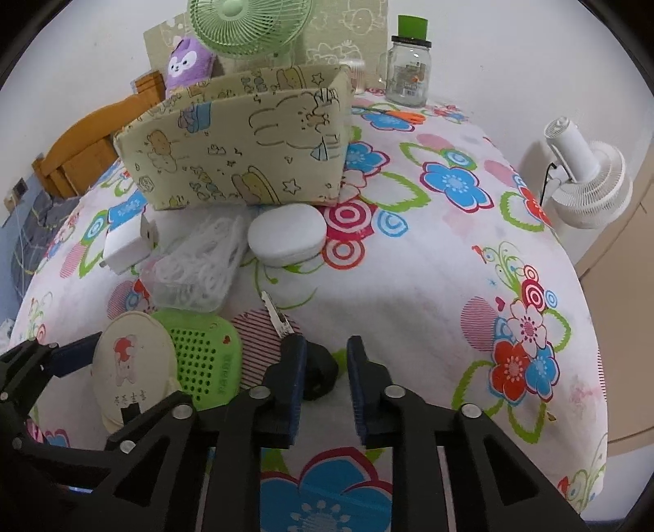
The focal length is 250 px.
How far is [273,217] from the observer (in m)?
0.17

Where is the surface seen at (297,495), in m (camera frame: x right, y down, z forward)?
(-0.014, 0.110, 0.093)

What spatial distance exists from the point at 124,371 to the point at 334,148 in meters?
0.20

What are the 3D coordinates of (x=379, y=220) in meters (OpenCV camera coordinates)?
(0.043, -0.047, 0.193)

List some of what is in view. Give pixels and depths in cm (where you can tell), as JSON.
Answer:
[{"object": "white fan", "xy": [589, 180]}, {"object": "open cartoon-print fabric box", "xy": [245, 151], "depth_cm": 15.6}, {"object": "key", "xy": [321, 368], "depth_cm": 12.0}, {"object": "white oval case", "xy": [288, 233], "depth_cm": 16.7}, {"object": "green lid", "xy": [413, 28]}, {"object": "green fan", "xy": [249, 24]}]

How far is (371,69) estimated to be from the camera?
1.369 feet

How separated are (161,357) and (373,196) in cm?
20.2

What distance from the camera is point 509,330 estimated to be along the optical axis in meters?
0.14

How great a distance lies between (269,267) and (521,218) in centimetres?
25.0

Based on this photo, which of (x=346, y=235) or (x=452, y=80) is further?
(x=452, y=80)

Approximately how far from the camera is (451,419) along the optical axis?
6.8 cm

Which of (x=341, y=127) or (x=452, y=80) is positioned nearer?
(x=341, y=127)

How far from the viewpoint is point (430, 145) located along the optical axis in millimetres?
274

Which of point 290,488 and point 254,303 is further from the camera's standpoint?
point 254,303

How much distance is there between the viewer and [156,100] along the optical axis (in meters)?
0.42

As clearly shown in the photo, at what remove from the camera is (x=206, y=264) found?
14.8 cm

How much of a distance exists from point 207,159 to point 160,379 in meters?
0.16

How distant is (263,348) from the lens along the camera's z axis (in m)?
0.14
